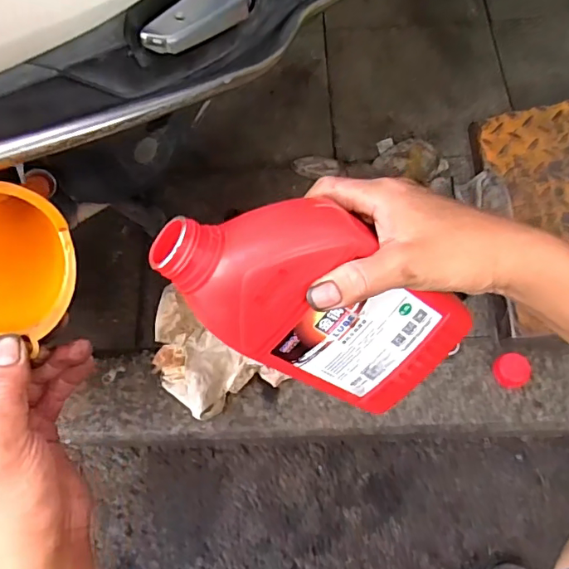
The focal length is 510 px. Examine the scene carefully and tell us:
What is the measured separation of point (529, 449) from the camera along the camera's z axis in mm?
680

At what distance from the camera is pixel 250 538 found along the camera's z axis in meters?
0.653

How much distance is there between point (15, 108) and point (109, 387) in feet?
1.498

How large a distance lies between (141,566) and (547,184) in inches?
29.53

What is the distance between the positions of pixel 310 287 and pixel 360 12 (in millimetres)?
830

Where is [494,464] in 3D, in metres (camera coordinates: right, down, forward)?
(0.276, 0.237, 0.668)

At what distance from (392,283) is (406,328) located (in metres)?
0.065

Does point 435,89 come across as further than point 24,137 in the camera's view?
Yes

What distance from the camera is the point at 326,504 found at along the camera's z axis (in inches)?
26.22

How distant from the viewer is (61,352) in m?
0.325

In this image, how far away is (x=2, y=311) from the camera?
321mm

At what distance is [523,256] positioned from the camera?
0.291 metres

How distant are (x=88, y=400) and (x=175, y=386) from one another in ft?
0.401

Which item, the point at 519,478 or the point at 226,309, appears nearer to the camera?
the point at 226,309

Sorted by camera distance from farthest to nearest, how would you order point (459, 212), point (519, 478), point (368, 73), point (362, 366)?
point (368, 73)
point (519, 478)
point (362, 366)
point (459, 212)

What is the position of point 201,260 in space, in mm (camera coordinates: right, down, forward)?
(-48, -14, 292)

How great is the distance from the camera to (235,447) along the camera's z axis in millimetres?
702

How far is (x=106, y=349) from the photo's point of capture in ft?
2.403

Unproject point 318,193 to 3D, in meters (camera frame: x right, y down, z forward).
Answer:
(0.023, -0.060, 0.338)

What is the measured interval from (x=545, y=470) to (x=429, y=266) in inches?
20.31

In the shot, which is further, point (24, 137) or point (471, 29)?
point (471, 29)

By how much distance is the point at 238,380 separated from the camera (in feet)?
2.175

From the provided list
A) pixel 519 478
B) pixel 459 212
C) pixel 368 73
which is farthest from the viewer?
pixel 368 73
